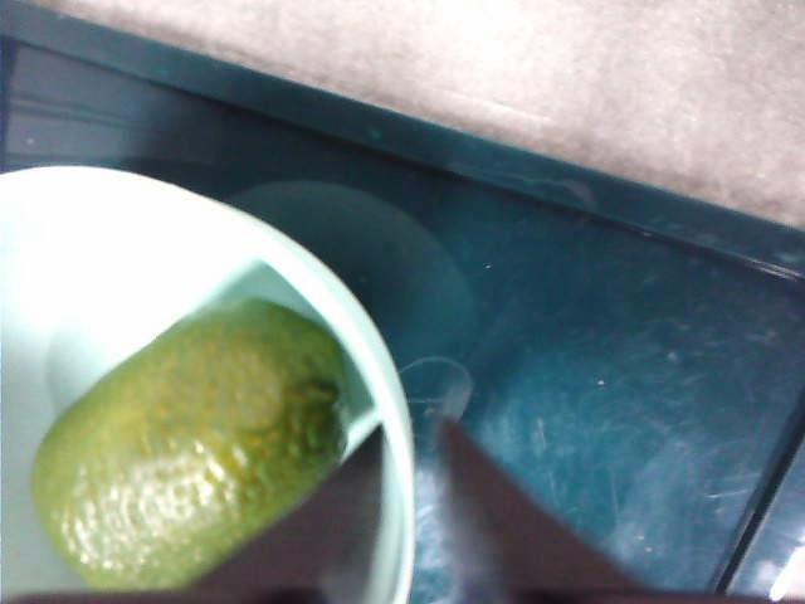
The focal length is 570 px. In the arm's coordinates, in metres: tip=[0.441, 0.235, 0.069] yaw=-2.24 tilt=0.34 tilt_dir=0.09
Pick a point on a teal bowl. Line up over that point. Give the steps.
Teal bowl: at (113, 252)
Going straight down, the gripper lands at: (417, 436)
Offset right in the image ≈ -0.075 m
Offset up in the image ≈ 0.037 m
Image right, in the arm's axes = (cos(yaw), sin(yaw)) = (cos(-2.24), sin(-2.24)) = (-0.620, -0.784)
Image up, in the arm's axes = (-sin(yaw), cos(yaw)) = (0.784, -0.620)
Move = offset right × image right + offset up × image up = -0.075 × (-0.620, -0.784) + 0.037 × (0.784, -0.620) = (0.076, 0.036) m
New position = tip + move = (0.441, 0.235) + (0.076, 0.036) = (0.517, 0.271) m
Distance to move = √(0.076² + 0.036²) = 0.084 m
Already lined up (within 0.02 m)? 0.084 ≥ 0.02, so no
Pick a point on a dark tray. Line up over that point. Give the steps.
Dark tray: at (605, 378)
Going straight down, the gripper lands at: (417, 436)
Offset right in the image ≈ 0.041 m
Offset up in the image ≈ 0.008 m
Image right, in the arm's axes = (cos(yaw), sin(yaw)) = (cos(-2.24), sin(-2.24)) = (-0.620, -0.784)
Image up, in the arm's axes = (-sin(yaw), cos(yaw)) = (0.784, -0.620)
Move = offset right × image right + offset up × image up = 0.041 × (-0.620, -0.784) + 0.008 × (0.784, -0.620) = (-0.019, -0.037) m
New position = tip + move = (0.441, 0.235) + (-0.019, -0.037) = (0.422, 0.198) m
Distance to move = √((-0.019)² + (-0.037)²) = 0.042 m
Already lined up (within 0.02 m)? 0.042 ≥ 0.02, so no
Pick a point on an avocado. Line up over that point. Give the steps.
Avocado: at (190, 466)
Going straight down, the gripper lands at: (417, 436)
Offset right in the image ≈ -0.038 m
Offset up in the image ≈ -0.001 m
Image right, in the arm's axes = (cos(yaw), sin(yaw)) = (cos(-2.24), sin(-2.24)) = (-0.620, -0.784)
Image up, in the arm's axes = (-sin(yaw), cos(yaw)) = (0.784, -0.620)
Move = offset right × image right + offset up × image up = -0.038 × (-0.620, -0.784) + (-0.001) × (0.784, -0.620) = (0.023, 0.030) m
New position = tip + move = (0.441, 0.235) + (0.023, 0.030) = (0.464, 0.265) m
Distance to move = √(0.023² + 0.030²) = 0.038 m
Already lined up (within 0.02 m)? 0.038 ≥ 0.02, so no
